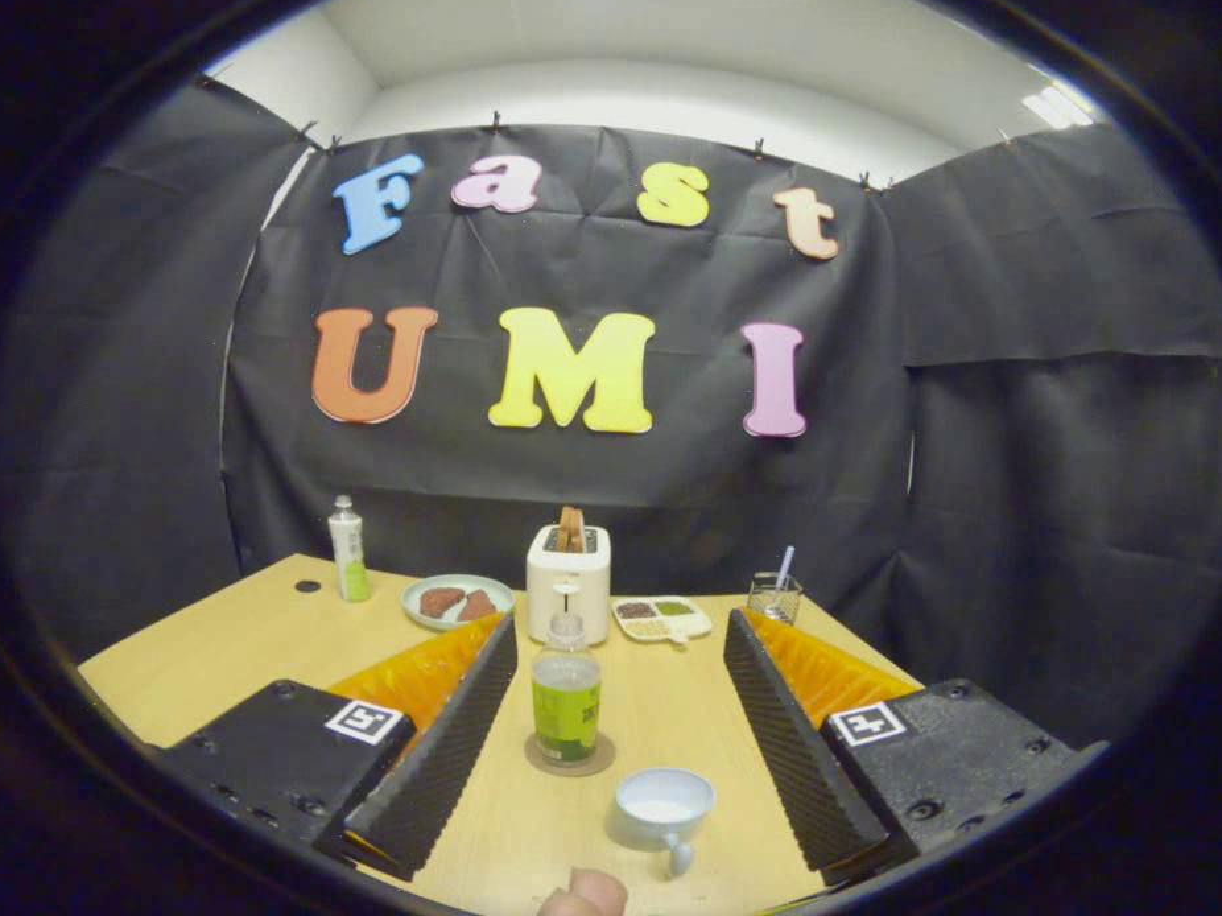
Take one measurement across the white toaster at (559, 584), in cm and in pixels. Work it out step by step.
Real size ~ 12.0 cm
Edges: (525, 584), (609, 584)
Apparent size = 609 - 525 = 84 px
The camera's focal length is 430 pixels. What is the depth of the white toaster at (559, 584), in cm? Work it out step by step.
Depth = focal length * real size / apparent size = 430 * 12.0 / 84 = 61.4 cm
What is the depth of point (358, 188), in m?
0.796
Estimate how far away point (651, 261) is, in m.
0.925
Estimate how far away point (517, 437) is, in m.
0.866
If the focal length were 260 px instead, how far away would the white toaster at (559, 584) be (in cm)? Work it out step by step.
Depth = focal length * real size / apparent size = 260 * 12.0 / 84 = 37.1 cm
